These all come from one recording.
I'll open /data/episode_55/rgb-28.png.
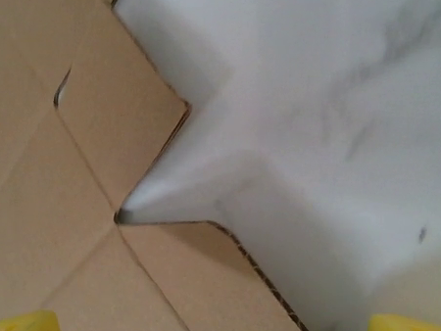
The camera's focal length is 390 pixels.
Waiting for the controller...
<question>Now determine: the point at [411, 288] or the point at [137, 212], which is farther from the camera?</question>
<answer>point at [137, 212]</answer>
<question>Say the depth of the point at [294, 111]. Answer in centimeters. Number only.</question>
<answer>10.0</answer>
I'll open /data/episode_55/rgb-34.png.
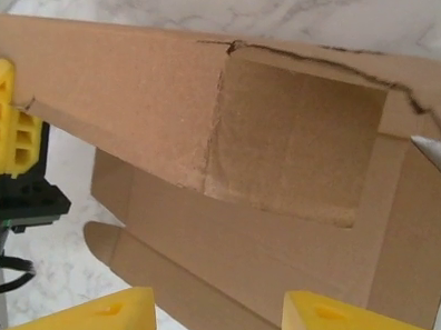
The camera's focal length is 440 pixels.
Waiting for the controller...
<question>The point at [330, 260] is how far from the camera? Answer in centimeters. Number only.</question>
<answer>30.5</answer>
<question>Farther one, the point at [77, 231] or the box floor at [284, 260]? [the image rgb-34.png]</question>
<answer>point at [77, 231]</answer>
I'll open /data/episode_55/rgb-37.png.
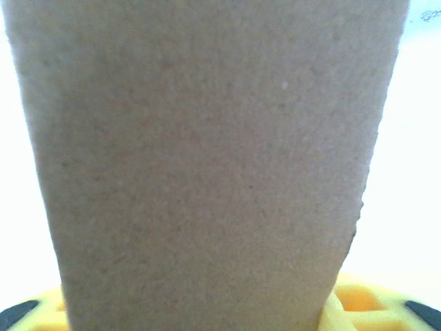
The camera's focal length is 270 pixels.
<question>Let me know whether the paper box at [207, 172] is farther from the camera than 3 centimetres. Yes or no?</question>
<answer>Yes</answer>
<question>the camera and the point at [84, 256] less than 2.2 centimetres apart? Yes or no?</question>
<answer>No</answer>
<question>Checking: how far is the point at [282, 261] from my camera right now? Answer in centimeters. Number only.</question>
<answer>6.0</answer>
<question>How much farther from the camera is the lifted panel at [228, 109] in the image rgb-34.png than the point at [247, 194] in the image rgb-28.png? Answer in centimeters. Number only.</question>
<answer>2.2</answer>
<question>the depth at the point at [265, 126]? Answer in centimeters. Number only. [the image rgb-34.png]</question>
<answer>13.2</answer>
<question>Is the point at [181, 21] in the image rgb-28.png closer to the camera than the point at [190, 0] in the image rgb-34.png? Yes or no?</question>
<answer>Yes</answer>
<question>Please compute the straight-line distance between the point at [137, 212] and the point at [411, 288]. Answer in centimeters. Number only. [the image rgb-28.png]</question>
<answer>8.5</answer>
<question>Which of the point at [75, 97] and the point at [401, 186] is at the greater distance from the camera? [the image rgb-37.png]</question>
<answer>point at [401, 186]</answer>
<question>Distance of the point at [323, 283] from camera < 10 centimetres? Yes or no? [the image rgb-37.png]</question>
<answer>Yes</answer>
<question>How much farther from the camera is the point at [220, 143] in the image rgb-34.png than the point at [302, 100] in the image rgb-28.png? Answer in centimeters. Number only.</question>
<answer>3.6</answer>
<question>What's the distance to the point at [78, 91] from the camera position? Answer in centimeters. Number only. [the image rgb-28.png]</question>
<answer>13.0</answer>
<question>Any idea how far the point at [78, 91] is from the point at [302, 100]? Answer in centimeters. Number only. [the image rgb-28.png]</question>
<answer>7.6</answer>
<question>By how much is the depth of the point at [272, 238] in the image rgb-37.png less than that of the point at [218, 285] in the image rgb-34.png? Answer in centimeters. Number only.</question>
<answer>31.9</answer>
